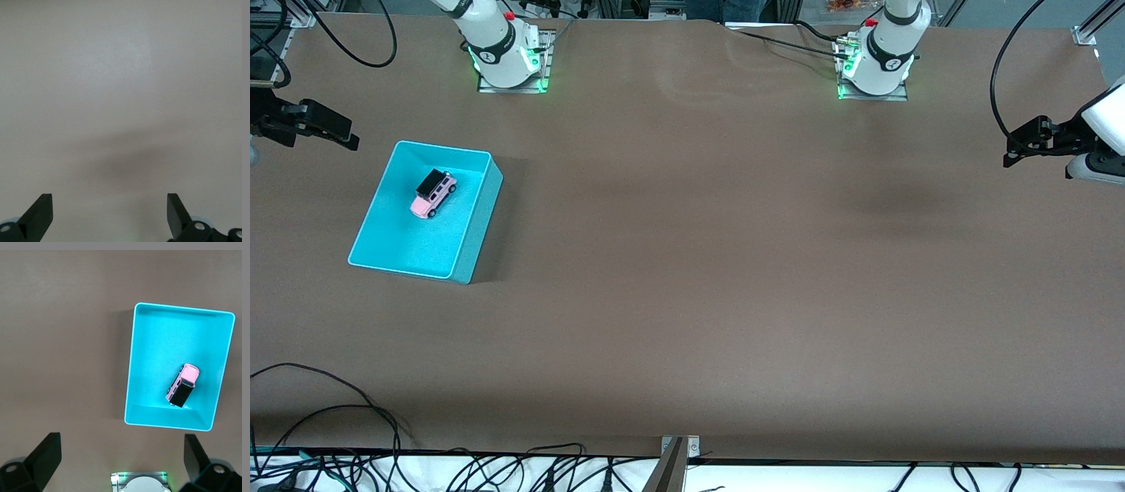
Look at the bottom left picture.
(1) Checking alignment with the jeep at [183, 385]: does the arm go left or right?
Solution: It's right for the jeep at [183, 385].
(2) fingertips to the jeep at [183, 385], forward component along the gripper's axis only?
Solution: 42.1 cm from the fingertips.
